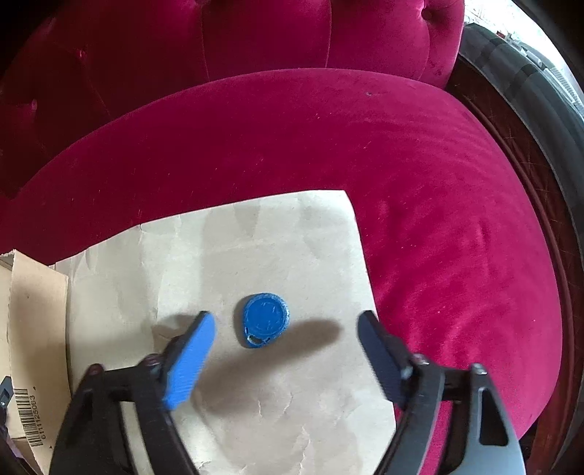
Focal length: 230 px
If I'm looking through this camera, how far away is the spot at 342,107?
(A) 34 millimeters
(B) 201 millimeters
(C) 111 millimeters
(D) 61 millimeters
(B)

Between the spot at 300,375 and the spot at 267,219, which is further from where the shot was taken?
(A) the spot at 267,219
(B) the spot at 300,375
(A)

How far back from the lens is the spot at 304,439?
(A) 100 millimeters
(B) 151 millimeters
(A)

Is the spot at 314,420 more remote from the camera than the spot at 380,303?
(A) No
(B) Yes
(A)

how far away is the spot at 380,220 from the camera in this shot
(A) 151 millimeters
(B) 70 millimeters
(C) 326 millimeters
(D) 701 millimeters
(A)

